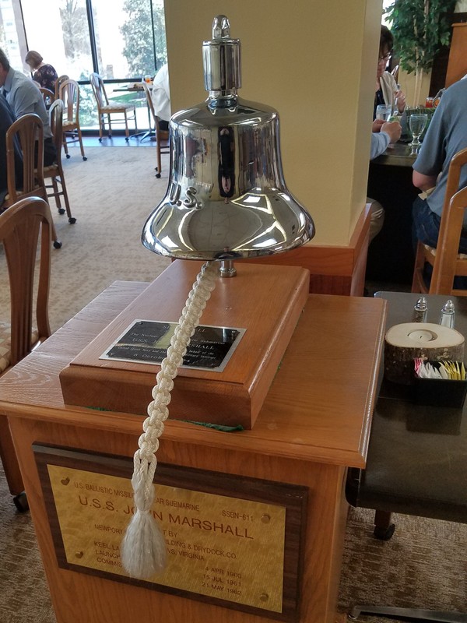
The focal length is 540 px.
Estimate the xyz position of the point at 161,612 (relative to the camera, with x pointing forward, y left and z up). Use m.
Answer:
(0.85, 0.11, -0.48)

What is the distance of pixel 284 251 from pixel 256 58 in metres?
0.65

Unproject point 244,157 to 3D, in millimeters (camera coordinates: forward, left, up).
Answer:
(535, -11, 154)

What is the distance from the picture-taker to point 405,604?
3.83ft

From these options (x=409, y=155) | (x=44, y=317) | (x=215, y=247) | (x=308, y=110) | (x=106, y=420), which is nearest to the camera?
(x=215, y=247)

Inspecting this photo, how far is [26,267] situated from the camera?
1.35 meters

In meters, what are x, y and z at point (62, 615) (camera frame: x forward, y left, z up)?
(0.92, 0.29, -0.52)

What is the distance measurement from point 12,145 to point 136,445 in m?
2.39

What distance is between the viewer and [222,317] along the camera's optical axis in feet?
2.52

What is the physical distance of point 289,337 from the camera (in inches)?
31.9

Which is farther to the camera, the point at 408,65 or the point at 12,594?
the point at 408,65

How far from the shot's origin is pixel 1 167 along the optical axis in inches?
114

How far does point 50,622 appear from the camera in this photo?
3.75ft

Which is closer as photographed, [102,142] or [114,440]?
[114,440]

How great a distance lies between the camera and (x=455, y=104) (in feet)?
5.93

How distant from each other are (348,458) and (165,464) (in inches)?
9.9

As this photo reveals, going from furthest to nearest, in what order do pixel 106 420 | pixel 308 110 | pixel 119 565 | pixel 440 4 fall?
1. pixel 440 4
2. pixel 308 110
3. pixel 119 565
4. pixel 106 420

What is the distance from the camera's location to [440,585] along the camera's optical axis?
1203 millimetres

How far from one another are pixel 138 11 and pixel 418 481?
6.98 meters

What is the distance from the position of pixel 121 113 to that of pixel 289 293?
22.4 feet

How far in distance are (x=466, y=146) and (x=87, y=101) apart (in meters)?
6.34

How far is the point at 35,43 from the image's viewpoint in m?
6.84
